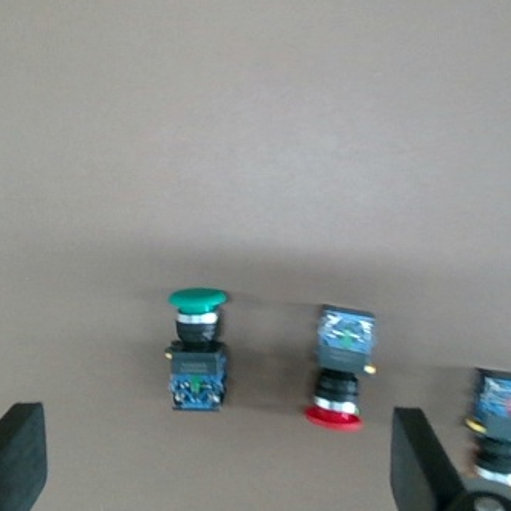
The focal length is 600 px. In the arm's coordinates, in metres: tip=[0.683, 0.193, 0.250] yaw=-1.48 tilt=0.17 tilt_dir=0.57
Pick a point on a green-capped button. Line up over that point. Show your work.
Green-capped button: at (189, 300)
Going straight down, the gripper lands at: (274, 303)
Gap right in the picture ≈ -0.054 m
Gap up in the picture ≈ 0.006 m
Picture right, in the arm's axes = (cos(yaw), sin(yaw)) = (cos(-1.48), sin(-1.48)) = (0.091, -0.996)
Picture up, in the arm's axes = (-sin(yaw), cos(yaw)) = (0.996, 0.091)
Move = gap right × picture right + gap up × picture up = -0.054 × (0.091, -0.996) + 0.006 × (0.996, 0.091) = (0.001, 0.054) m
Target = tip + move = (0.683, 0.193) + (0.001, 0.054) = (0.684, 0.247) m
Distance to move = √(0.001² + 0.054²) = 0.054 m
Lined up before moving (within 0.02 m)? 0.054 ≥ 0.02, so no
